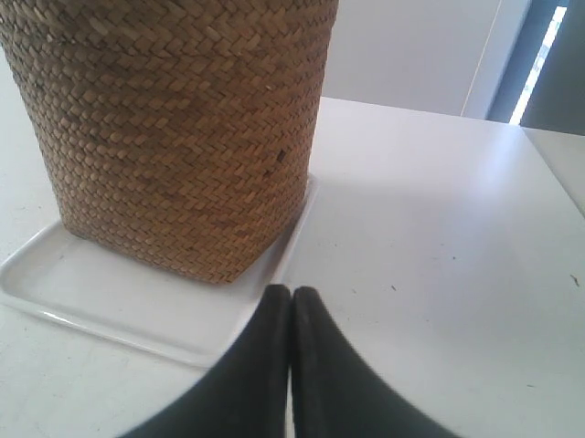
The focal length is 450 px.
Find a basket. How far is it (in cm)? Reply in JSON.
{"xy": [171, 109], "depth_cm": 25.1}
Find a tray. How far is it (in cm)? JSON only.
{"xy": [61, 278], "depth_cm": 33.7}
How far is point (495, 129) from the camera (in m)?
0.642
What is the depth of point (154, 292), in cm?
33.2
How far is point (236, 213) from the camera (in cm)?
30.4
